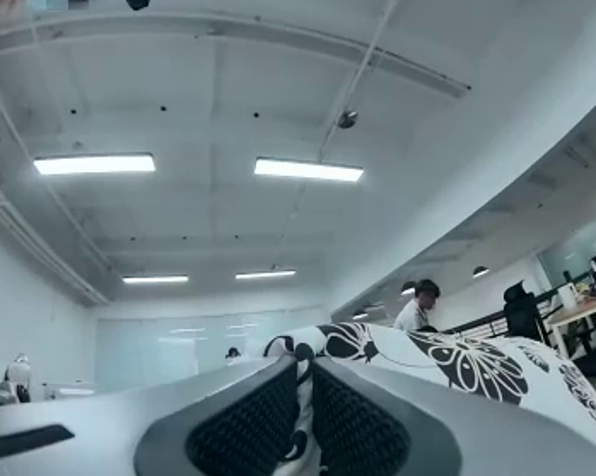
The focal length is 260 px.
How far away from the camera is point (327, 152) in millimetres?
3571

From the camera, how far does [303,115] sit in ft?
9.632

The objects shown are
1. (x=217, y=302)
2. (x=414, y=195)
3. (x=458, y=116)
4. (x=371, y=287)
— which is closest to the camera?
(x=458, y=116)

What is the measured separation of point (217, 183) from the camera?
3.768 meters

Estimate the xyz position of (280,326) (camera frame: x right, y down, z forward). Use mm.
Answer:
(-401, 2068, 5828)

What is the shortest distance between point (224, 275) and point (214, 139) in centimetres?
379.1

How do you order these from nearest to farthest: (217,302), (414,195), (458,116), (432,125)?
(458,116) → (432,125) → (414,195) → (217,302)

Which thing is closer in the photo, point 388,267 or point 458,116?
point 458,116

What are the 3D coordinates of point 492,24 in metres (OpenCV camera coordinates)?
(2.086, -2.287, 1.842)

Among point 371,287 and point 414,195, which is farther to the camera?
point 371,287

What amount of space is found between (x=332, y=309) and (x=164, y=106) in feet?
17.922

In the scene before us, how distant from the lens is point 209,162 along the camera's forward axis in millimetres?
3383

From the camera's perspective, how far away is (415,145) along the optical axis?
3486 mm

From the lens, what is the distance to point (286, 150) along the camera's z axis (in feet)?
11.195

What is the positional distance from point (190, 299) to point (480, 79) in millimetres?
6509

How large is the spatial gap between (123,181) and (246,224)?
7.536ft

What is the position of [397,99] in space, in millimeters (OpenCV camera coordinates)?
(1242, -1738, 2859)

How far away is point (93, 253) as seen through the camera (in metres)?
4.429

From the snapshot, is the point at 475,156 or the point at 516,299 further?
the point at 475,156

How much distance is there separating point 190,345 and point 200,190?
11.069 feet

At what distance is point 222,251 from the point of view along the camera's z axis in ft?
18.042

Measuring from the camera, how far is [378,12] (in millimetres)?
1786

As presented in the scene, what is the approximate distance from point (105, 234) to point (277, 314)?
13.330 feet
